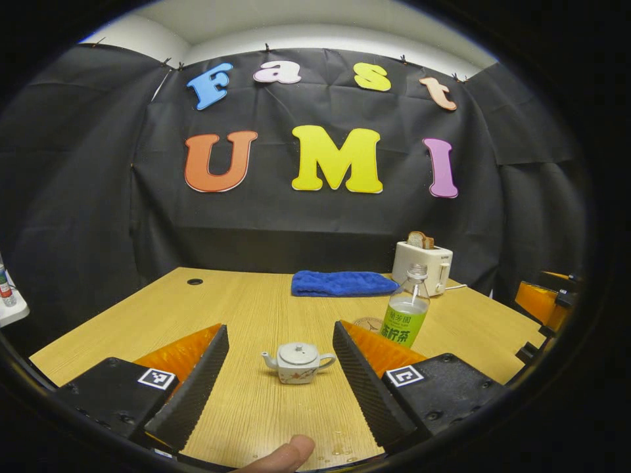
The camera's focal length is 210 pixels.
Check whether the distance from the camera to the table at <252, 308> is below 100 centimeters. yes
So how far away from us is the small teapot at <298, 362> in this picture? Approximately 21.0 centimeters.
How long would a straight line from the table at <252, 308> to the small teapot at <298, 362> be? Just about 28.9 centimeters.
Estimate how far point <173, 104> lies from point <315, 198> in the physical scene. 85.1 centimeters
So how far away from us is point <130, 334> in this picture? Roughly 23.4 centimeters.
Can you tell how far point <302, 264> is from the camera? The camera is 75.2 centimeters from point <302, 264>.
